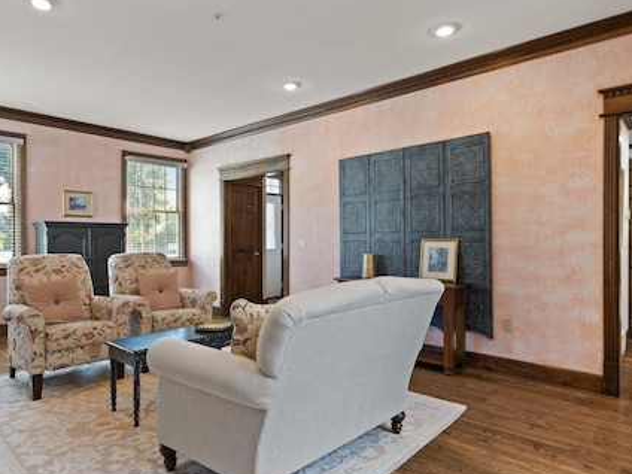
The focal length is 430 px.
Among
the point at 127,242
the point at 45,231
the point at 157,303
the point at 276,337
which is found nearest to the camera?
the point at 276,337

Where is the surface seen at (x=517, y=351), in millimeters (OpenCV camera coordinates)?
(1610, 921, 3642)

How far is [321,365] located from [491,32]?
284cm

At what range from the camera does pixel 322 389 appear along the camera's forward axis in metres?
1.88

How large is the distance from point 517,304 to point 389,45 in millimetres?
2314

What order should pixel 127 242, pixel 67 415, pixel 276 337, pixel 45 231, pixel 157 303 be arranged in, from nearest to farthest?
pixel 276 337
pixel 67 415
pixel 157 303
pixel 45 231
pixel 127 242

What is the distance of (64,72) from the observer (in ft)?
12.3

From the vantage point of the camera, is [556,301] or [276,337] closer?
[276,337]

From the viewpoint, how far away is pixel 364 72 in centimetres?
404

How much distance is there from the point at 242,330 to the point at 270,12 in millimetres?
2207

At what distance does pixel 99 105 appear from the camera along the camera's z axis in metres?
4.73

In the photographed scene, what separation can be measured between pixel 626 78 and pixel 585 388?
2.22 meters

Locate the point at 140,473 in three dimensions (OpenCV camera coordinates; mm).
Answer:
(-853, 1144, 2038)

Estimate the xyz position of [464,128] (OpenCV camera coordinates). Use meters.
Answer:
(1.28, -0.94, 3.93)

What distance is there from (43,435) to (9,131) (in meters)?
3.93

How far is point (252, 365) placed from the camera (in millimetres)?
1676

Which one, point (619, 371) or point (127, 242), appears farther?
point (127, 242)

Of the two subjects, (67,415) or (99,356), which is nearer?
(67,415)

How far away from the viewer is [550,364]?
3493 mm

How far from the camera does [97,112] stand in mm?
5008

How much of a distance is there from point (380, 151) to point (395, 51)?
1.06 m

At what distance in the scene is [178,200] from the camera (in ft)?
21.7

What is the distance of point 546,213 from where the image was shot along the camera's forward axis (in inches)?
138
